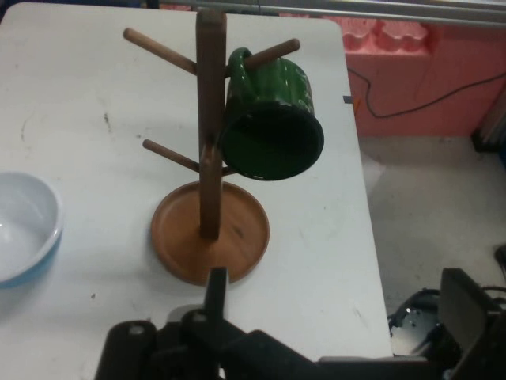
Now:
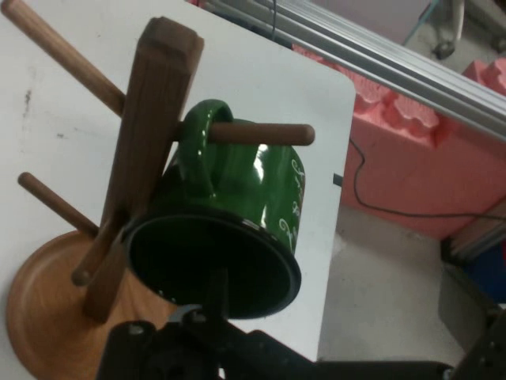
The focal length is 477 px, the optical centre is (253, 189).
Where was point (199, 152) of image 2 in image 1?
[242, 77]
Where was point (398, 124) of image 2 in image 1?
[393, 46]
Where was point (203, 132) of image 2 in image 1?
[241, 65]
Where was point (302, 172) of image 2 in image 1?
[304, 76]
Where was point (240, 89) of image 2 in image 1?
hidden
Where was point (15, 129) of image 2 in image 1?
[108, 141]
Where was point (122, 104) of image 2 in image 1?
[195, 66]
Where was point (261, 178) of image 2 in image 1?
[281, 82]
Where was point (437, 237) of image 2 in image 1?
[466, 133]
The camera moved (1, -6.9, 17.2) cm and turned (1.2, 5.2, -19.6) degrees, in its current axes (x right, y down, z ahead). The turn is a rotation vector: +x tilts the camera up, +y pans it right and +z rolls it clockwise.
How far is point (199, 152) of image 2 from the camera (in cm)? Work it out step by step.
Match in image 1: (242, 77)
Lens distortion: small
Without the rotation = (242, 77) rotated by (-1.2, -5.2, 19.6) degrees = (236, 82)
Parallax in y = 82 - 152 = -70 px
Pixels from centre = 82 - 189 = -107 px
Depth = (focal length × move down - pixels from centre × move ahead) / parallax = (477 × (-6.9) - (-107) × 17.2) / (-70) = (-3291.3 - (-1840.4)) / (-70) = -1450.9 / (-70) = 20.7 cm
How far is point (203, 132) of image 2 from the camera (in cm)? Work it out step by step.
Match in image 1: (241, 65)
Lens distortion: small
Without the rotation = (241, 65) rotated by (-1.2, -5.2, 19.6) degrees = (239, 71)
Parallax in y = 71 - 132 = -61 px
Pixels from centre = 71 - 189 = -118 px
Depth = (focal length × move down - pixels from centre × move ahead) / parallax = (477 × (-6.9) - (-118) × 17.2) / (-61) = (-3291.3 - (-2029.6)) / (-61) = -1261.7 / (-61) = 20.7 cm
